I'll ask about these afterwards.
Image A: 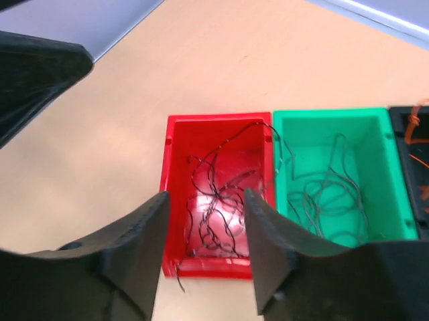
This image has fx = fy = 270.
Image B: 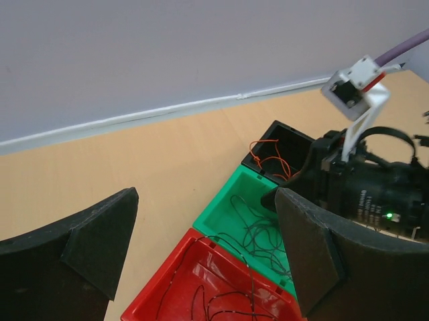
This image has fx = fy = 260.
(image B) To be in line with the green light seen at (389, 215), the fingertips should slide 0.142 meters to the right.
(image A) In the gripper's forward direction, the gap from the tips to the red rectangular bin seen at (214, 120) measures 0.149 meters.
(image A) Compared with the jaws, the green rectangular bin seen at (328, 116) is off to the right.
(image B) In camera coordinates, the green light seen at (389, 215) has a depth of 0.204 meters.
